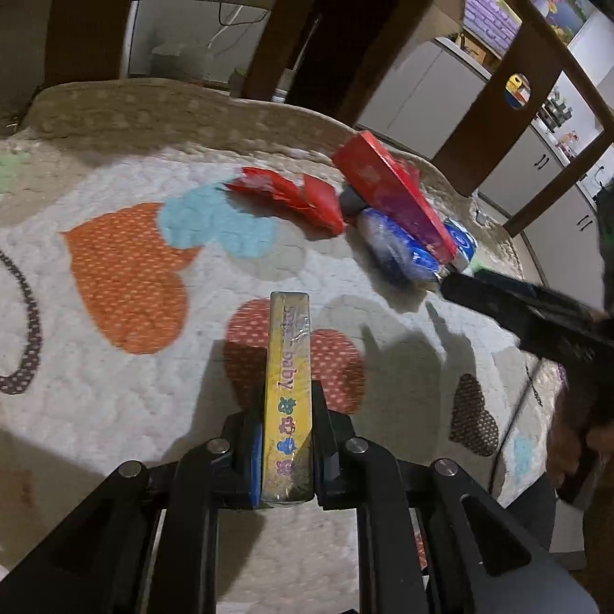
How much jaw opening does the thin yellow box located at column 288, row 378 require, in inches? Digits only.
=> 0.6
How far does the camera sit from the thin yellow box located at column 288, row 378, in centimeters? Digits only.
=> 9.7
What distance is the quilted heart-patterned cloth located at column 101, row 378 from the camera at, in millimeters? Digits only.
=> 129
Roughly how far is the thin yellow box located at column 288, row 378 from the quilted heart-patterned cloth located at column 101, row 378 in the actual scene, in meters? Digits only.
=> 0.105
